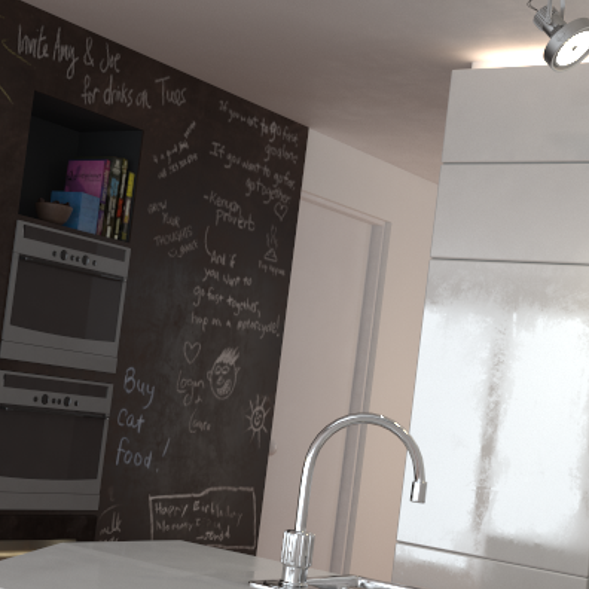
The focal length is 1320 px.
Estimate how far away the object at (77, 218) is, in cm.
473.3
